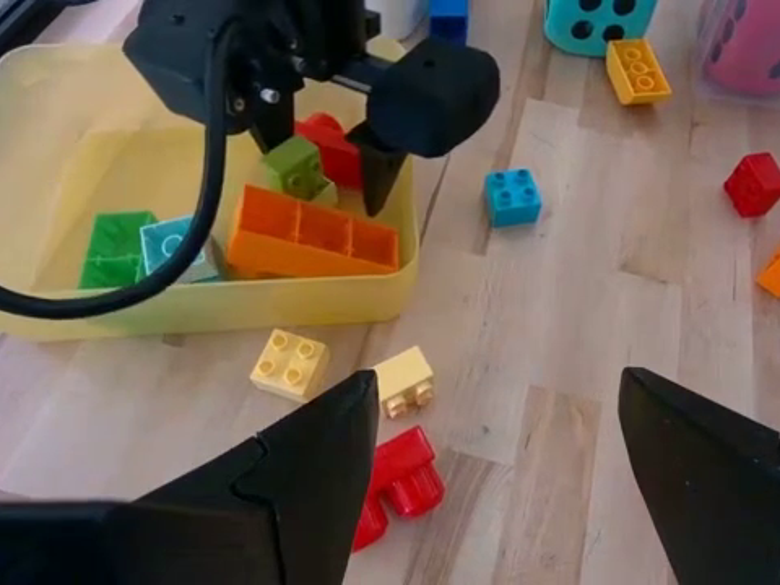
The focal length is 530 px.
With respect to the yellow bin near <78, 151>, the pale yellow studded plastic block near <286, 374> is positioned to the right in the frame.
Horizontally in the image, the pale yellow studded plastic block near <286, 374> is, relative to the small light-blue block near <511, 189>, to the left.
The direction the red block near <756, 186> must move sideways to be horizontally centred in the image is left.
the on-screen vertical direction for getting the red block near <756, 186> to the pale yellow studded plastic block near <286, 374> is down
